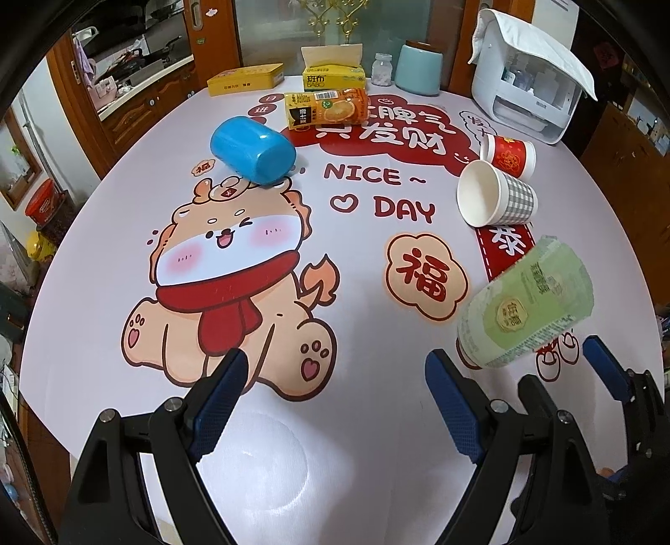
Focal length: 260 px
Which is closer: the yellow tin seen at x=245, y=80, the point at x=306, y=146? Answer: The point at x=306, y=146 is in front.
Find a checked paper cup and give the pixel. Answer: x=496, y=199
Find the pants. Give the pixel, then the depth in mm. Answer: I can't find the pants in this picture.
